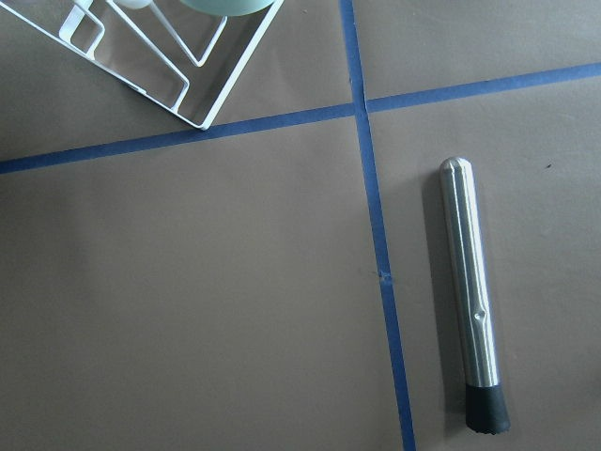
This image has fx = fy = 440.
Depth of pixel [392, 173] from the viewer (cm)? ~34.0 cm
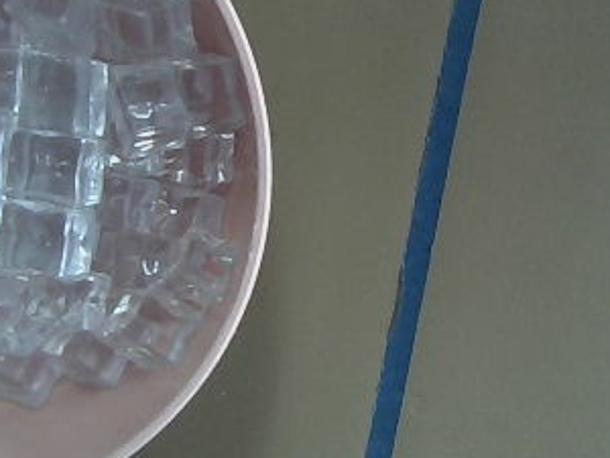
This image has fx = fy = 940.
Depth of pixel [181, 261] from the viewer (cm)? ~31.5 cm
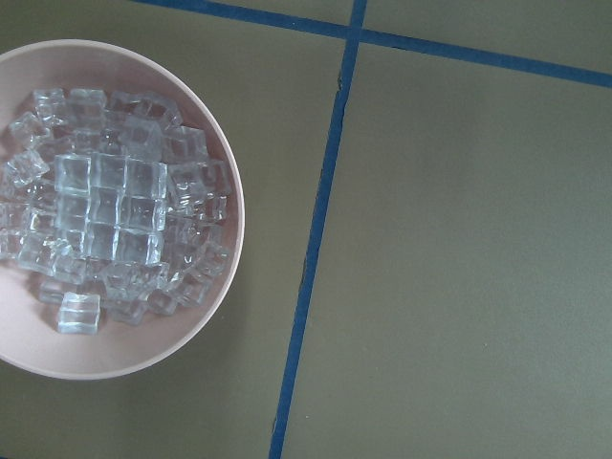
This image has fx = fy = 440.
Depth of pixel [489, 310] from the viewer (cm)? ~35.6 cm
